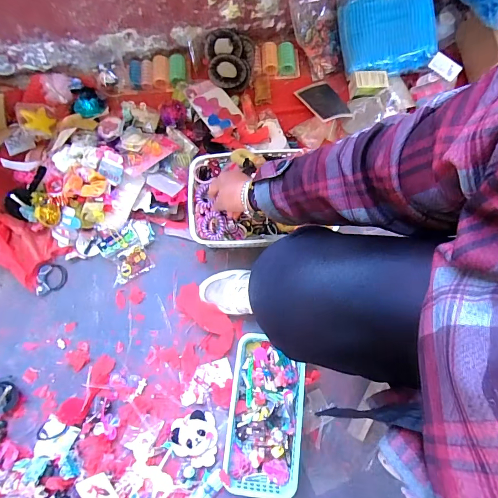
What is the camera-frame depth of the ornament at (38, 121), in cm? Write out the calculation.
Edges: (22, 121), (56, 121)
Actual size across the line of sight ≈ 7.9 cm
Size in pixels = 56 - 22 = 34 px
Focal length ≈ 340 px
Depth = focal length * actual size / size in pixels = 340 * 7.9 / 34 = 79.0 cm
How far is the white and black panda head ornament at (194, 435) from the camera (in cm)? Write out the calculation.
Edges: (195, 410), (195, 468)
Actual size across the line of sight ≈ 10.8 cm
Size in pixels = 468 - 410 = 58 px
Depth = focal length * actual size / size in pixels = 340 * 10.8 / 58 = 63.3 cm
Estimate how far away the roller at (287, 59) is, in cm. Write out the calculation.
Edges: (286, 41), (288, 76)
Actual size across the line of sight ≈ 9.0 cm
Size in pixels = sqrt((288 - 286)^2 + (76 - 41)^2) = 35 px
Depth = focal length * actual size / size in pixels = 340 * 9.0 / 35 = 87.4 cm
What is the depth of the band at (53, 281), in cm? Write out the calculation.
Edges: (45, 263), (45, 295)
Actual size across the line of sight ≈ 6.8 cm
Size in pixels = 295 - 263 = 32 px
Depth = focal length * actual size / size in pixels = 340 * 6.8 / 32 = 72.2 cm
